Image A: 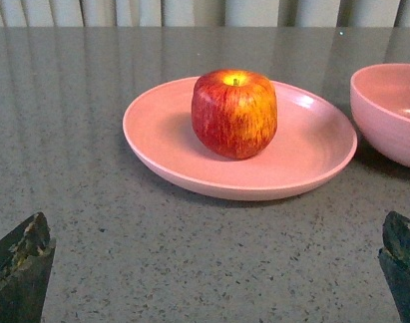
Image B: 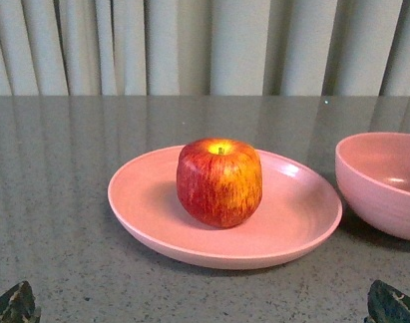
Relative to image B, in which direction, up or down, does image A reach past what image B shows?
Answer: down
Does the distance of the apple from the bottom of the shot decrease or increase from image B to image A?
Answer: increase
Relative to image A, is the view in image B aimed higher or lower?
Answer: higher
